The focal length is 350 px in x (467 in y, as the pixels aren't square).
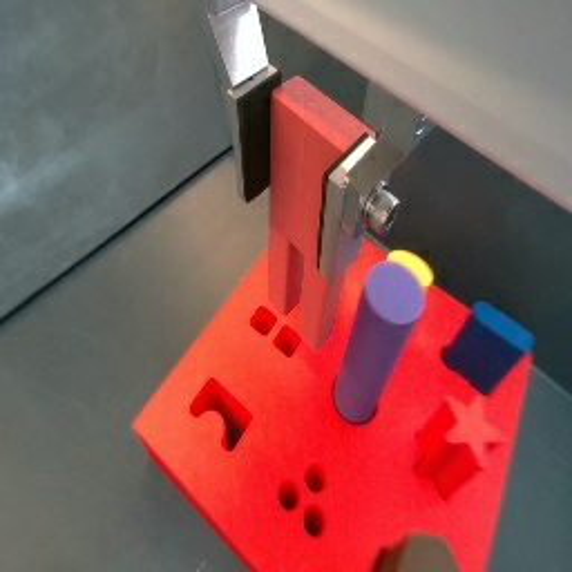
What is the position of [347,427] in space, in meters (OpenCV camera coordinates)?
(0.050, 0.078, 0.256)

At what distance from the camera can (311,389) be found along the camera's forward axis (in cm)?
26.8

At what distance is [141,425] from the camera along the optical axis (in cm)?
25.0

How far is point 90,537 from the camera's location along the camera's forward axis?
25.9 centimetres

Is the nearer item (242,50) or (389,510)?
(242,50)

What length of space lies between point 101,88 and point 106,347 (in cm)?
22.4

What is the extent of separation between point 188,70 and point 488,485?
0.460 m

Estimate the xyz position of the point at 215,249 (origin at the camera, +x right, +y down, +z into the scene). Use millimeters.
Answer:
(-73, -31, 396)

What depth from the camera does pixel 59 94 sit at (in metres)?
0.369

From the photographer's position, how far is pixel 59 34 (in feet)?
1.219

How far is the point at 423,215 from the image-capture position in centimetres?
37.2

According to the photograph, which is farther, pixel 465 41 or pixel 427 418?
pixel 427 418

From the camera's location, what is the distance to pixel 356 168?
0.106 meters

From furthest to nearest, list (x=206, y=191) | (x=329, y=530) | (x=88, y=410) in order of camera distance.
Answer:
1. (x=206, y=191)
2. (x=88, y=410)
3. (x=329, y=530)

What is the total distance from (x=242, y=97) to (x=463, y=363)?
0.234 m

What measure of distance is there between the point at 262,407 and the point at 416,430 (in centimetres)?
11.5

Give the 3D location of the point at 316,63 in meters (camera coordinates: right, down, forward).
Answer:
(0.042, -0.191, 0.397)

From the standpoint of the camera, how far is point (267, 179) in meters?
0.158

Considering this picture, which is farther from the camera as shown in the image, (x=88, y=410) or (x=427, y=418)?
(x=88, y=410)

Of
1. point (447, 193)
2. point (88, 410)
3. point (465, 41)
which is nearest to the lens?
point (465, 41)

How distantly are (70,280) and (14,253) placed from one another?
5.2cm

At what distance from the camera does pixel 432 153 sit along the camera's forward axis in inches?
13.69

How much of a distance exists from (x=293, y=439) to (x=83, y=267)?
0.274 meters
